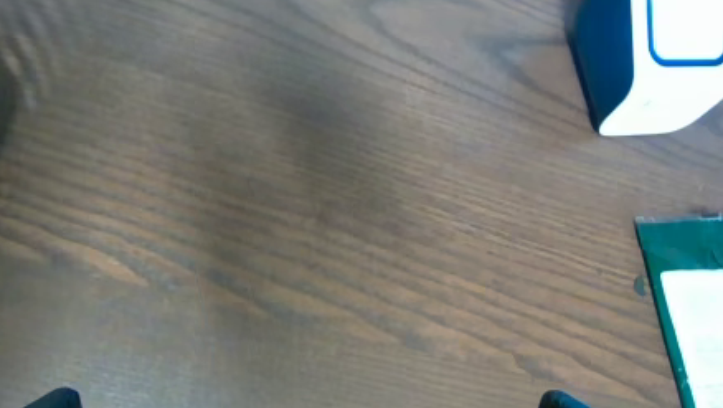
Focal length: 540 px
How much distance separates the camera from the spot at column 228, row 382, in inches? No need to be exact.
Around 12 in.
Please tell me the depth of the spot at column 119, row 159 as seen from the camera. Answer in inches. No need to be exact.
Around 13 in.
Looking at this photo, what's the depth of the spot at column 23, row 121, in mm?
Around 322 mm.
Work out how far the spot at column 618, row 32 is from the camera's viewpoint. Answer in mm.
Around 415 mm.
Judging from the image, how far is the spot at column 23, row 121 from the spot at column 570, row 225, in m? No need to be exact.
Around 0.39 m.
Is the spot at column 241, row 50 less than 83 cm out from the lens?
Yes.
